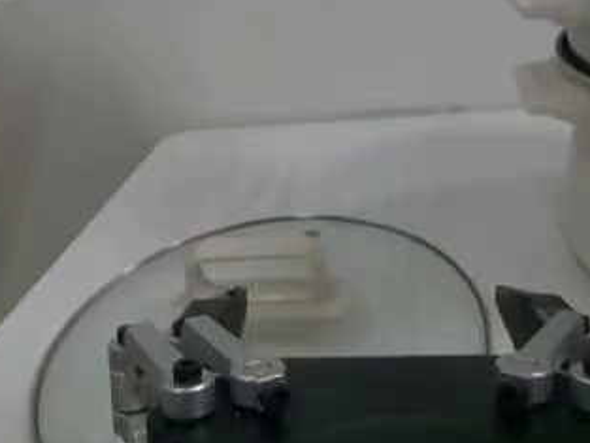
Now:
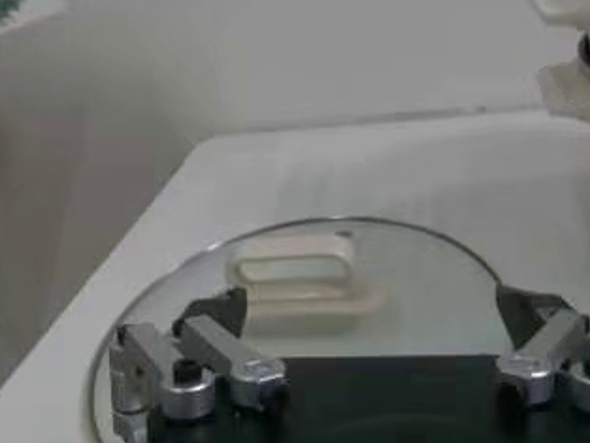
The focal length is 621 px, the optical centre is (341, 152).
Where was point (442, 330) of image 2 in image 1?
[411, 335]
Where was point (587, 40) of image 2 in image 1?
[565, 36]
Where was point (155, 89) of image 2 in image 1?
[118, 80]
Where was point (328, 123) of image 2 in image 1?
[298, 119]
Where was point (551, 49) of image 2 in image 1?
[528, 44]
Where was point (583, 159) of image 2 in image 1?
[556, 160]
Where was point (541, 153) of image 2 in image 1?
[514, 153]
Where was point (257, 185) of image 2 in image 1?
[222, 182]
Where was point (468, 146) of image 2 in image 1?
[440, 144]
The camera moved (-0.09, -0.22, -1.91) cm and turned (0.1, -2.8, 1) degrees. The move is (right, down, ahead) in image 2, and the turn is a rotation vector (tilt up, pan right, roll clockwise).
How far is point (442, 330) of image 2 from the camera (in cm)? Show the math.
Match in image 1: (411, 335)
Lens distortion: small
Without the rotation = (411, 335) rotated by (-0.1, 2.8, -1) degrees = (445, 336)
Shift in y = 336 - 330 = 6 px, too small to triangulate
Depth by eye ~ 40.3 cm
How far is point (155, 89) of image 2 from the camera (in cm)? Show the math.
Match in image 1: (118, 80)
Lens distortion: small
Without the rotation = (118, 80) rotated by (-0.1, 2.8, -1) degrees = (151, 86)
Shift in x = 151 - 155 = -4 px, too small to triangulate
Depth by eye ~ 78.5 cm
